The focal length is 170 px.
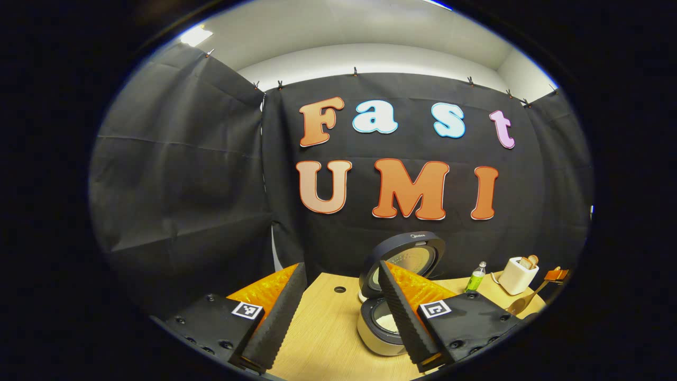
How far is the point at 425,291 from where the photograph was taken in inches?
3.40

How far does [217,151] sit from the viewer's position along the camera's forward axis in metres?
0.65

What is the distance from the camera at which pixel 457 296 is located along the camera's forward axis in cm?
6.3

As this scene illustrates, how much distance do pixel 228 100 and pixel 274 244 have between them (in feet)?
3.53

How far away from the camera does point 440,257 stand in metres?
0.38

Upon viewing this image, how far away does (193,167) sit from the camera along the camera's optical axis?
1.678 feet

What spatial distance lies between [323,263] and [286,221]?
1.276 ft

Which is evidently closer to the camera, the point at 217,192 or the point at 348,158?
the point at 217,192

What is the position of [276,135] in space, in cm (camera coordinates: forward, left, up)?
(102.5, 41.1, 43.5)

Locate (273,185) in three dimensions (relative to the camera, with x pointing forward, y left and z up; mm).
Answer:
(1026, 415, 49)

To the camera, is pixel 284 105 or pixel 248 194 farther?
pixel 284 105

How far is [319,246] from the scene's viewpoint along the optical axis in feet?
3.21

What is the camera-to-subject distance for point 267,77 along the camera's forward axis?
3.327ft

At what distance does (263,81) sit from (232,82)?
46.3cm

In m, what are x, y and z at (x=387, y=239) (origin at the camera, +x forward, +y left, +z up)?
(0.357, -0.113, -0.122)

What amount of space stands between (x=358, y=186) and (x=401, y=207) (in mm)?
244

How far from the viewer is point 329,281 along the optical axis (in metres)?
0.79

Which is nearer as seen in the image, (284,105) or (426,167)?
(426,167)

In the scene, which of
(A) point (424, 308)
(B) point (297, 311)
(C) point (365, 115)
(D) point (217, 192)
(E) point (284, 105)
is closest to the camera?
(A) point (424, 308)

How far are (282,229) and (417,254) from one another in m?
0.90

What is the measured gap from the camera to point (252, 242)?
2.716ft

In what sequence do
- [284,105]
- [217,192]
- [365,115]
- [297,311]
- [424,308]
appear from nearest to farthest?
[424,308], [297,311], [217,192], [365,115], [284,105]

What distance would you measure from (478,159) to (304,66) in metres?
1.35
